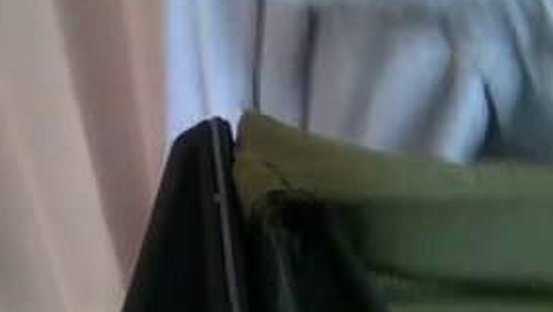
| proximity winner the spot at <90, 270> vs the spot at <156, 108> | The spot at <156, 108> |
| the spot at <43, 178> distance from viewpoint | 28 inches |
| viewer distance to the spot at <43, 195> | 29 inches |
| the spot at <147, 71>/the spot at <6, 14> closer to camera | The spot at <6, 14> |
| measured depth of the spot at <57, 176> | 28 inches |
